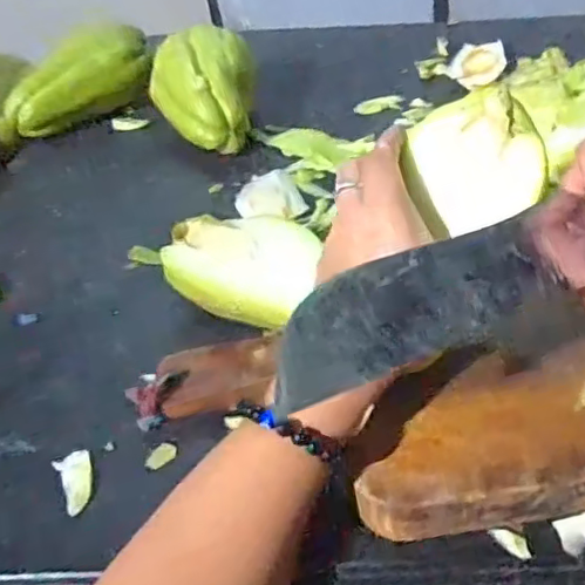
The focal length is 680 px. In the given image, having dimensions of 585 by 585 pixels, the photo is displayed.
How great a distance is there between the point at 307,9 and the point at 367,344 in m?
1.527

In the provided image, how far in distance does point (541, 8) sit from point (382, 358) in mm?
1501

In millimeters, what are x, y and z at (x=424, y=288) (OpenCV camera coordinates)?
(53, -1, 269)

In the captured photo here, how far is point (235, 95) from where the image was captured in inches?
24.71

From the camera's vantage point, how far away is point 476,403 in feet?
1.144

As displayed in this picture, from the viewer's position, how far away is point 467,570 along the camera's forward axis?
1.062 ft

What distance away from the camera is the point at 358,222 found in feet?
1.085

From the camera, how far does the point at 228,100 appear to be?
2.036 feet

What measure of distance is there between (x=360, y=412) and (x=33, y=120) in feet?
1.718

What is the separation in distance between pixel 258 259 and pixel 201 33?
12.89 inches

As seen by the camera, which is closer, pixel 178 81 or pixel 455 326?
pixel 455 326

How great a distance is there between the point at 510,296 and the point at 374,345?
6.8 cm

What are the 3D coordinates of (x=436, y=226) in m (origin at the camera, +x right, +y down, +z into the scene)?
(0.076, -0.034, 0.349)

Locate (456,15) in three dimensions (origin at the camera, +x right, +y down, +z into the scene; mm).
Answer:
(386, -655, 1537)

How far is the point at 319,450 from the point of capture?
1.005 feet

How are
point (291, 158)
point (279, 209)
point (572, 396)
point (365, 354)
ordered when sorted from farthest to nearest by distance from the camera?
point (291, 158) > point (279, 209) > point (572, 396) > point (365, 354)

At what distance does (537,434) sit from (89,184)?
0.486 m

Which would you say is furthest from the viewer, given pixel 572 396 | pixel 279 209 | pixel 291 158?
pixel 291 158

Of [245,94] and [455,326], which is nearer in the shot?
[455,326]

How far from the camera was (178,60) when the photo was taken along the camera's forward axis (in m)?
0.651

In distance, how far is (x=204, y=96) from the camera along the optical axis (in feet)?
2.035

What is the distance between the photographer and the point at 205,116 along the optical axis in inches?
24.10
